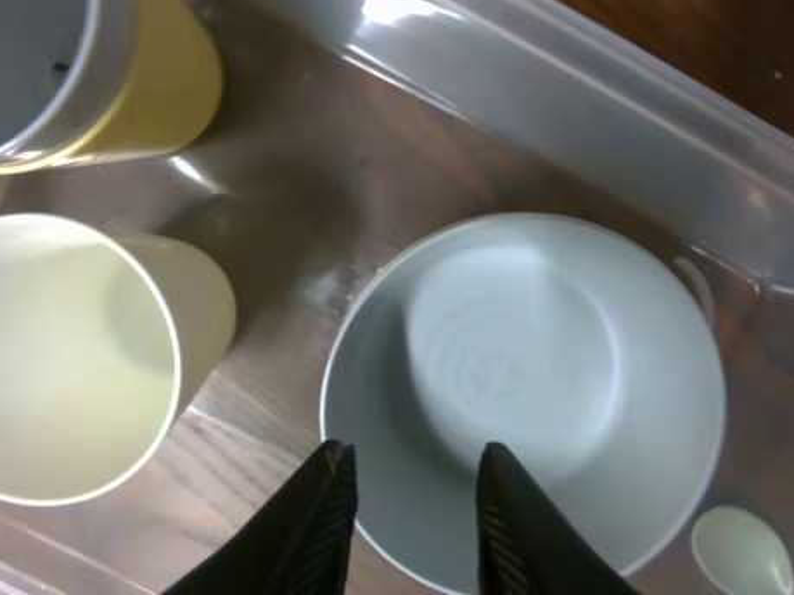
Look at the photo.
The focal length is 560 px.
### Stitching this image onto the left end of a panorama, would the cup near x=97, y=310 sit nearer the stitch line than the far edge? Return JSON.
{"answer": "no"}

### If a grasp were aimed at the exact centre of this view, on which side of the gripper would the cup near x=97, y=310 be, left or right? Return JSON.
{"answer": "left"}

